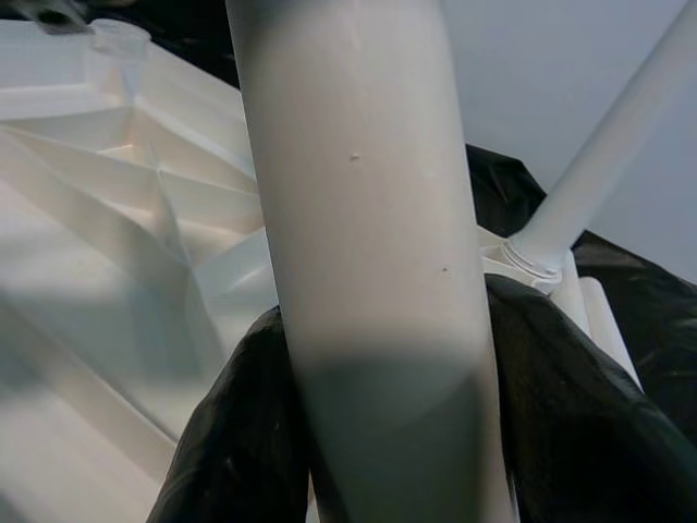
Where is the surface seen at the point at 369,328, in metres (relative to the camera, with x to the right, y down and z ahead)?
(0.003, 0.011, 0.064)

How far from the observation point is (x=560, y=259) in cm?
35.4

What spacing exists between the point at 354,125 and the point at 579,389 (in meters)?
0.047

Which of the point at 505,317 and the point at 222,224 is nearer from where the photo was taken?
the point at 505,317

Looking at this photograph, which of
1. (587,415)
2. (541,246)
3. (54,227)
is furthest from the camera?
(541,246)

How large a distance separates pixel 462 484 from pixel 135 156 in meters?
0.314

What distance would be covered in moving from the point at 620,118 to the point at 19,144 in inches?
14.92

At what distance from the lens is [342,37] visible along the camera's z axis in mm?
63

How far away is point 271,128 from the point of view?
6.5 cm

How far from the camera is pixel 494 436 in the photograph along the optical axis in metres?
0.069

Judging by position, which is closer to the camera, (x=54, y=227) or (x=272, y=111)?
(x=272, y=111)

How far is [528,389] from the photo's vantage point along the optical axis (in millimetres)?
63

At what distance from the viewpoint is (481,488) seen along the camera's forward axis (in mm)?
68

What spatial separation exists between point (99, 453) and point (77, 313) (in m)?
0.070

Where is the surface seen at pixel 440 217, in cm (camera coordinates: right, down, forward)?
(1.4, -0.6, 6.6)

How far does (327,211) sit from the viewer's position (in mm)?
65

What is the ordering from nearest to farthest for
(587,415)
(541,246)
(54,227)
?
(587,415) < (54,227) < (541,246)

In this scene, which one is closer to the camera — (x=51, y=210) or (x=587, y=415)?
(x=587, y=415)

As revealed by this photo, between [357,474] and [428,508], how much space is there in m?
0.012

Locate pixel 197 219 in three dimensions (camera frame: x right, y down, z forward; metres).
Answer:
(-0.100, -0.024, 0.292)

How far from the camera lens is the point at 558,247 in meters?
0.340

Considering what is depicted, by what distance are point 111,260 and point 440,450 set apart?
0.219 metres

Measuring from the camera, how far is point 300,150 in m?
0.064
